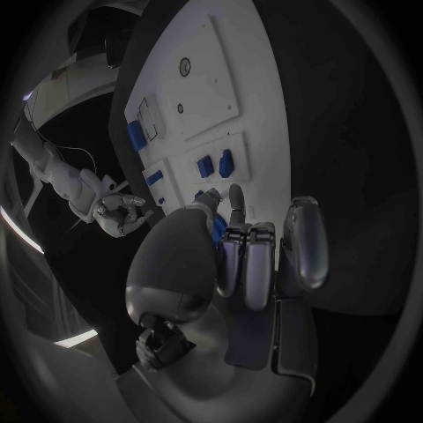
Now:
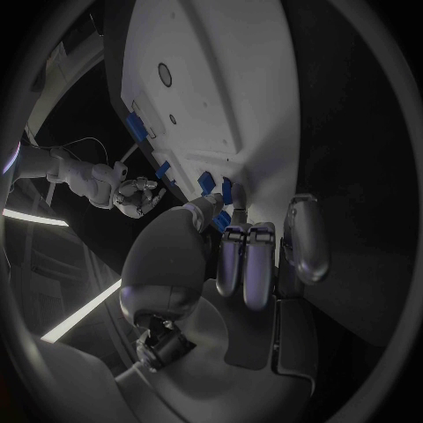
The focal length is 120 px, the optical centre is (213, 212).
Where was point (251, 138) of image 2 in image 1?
[249, 103]
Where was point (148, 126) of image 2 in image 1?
[151, 125]
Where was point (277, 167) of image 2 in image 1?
[271, 119]
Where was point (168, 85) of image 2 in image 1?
[185, 74]
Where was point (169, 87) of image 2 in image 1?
[186, 76]
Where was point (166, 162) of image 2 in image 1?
[158, 171]
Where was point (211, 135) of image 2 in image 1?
[217, 107]
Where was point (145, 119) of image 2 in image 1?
[150, 117]
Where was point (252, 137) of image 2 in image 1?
[250, 102]
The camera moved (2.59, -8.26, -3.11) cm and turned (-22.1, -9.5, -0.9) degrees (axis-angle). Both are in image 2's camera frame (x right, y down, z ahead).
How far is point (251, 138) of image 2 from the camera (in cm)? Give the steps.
Match in image 1: (249, 103)
Lens distortion: too large to triangulate
Estimated depth ≈ 8.8 cm
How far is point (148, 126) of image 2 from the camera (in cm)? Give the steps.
Match in image 1: (151, 125)
Lens distortion: too large to triangulate
Estimated depth ≈ 17.9 cm
